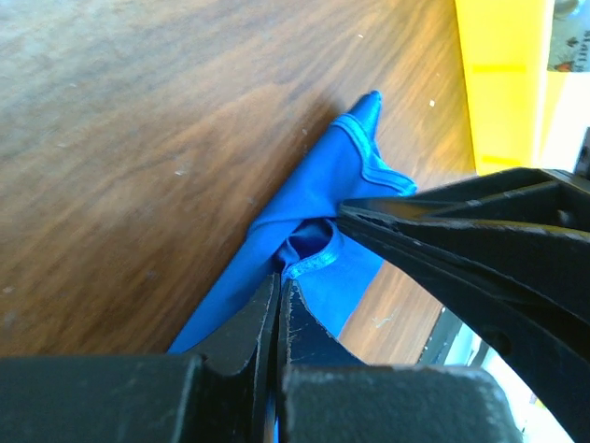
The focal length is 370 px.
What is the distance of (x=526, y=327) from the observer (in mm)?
95

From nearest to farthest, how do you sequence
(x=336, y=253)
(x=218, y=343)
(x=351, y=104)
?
(x=218, y=343) → (x=336, y=253) → (x=351, y=104)

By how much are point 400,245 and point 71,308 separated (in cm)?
10.8

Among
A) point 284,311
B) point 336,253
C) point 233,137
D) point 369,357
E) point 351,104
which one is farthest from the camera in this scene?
point 369,357

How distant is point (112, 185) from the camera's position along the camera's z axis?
0.341ft

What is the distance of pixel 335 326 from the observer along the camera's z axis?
0.184 m

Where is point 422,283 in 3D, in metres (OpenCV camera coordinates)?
(0.046, 0.022, 0.129)

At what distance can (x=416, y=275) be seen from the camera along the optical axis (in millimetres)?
130

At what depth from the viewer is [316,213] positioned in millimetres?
150

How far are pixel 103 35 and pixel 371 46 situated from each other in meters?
0.141

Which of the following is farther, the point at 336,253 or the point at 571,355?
the point at 336,253

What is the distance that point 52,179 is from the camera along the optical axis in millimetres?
92

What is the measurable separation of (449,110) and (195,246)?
0.876 feet

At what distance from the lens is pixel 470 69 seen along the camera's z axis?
12.09 inches

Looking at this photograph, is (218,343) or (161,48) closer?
(218,343)

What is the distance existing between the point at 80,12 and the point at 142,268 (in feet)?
0.236

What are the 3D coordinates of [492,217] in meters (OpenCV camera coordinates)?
(0.072, -0.002, 0.130)

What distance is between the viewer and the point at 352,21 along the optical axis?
17.5 cm

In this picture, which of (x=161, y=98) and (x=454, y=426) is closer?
(x=454, y=426)

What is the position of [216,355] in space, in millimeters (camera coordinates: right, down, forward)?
(-16, 27, 73)

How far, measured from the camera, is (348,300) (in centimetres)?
18.4

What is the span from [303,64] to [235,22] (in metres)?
0.039
